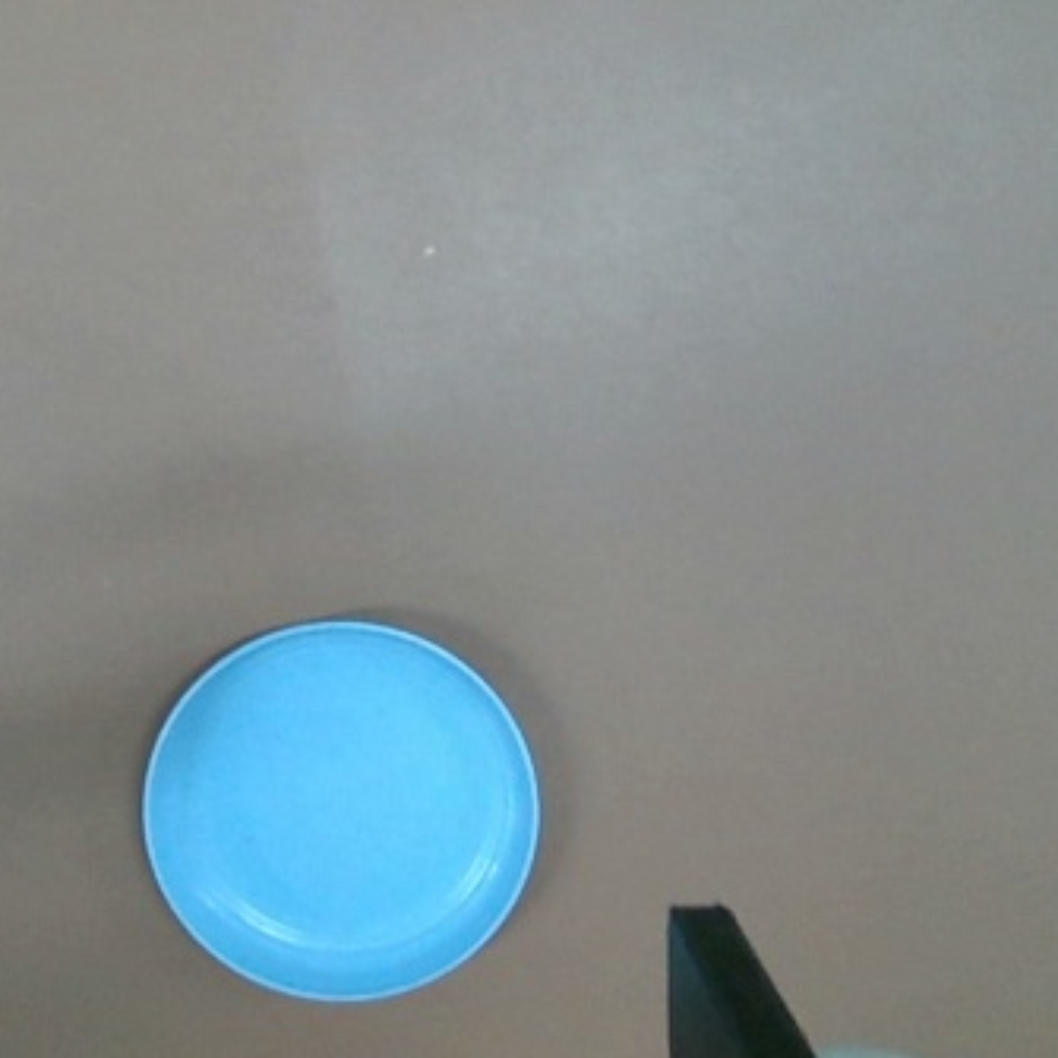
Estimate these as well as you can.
Starting at the middle of the photo, does the path to the blue plate at [342, 781] head towards or away from the right border?
away from

With col = 1 - int(2 * x / width), which index would the blue plate at [342, 781] get, column 0 or column 1?
column 1

